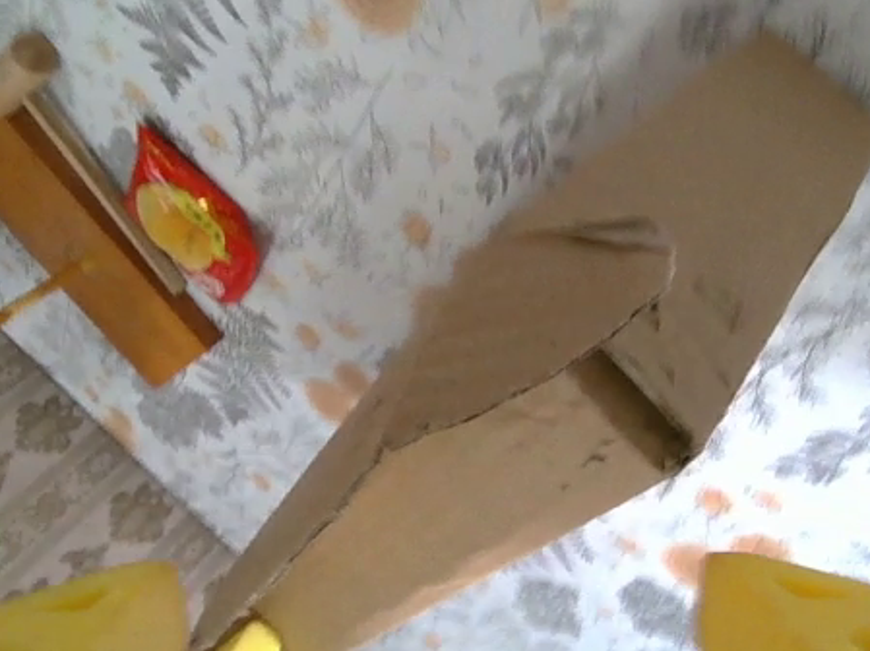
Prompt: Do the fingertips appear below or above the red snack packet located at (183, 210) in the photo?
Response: Below

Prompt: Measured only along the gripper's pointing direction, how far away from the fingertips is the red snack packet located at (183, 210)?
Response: Approximately 36.3 centimeters

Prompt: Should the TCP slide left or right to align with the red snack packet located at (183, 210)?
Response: Left

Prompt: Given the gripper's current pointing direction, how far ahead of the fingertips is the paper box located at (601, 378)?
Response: Approximately 4.9 centimeters

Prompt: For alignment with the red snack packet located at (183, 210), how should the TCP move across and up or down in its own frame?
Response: Left 14.6 centimeters / down 6.7 centimeters

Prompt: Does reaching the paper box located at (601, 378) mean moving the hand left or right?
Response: Right

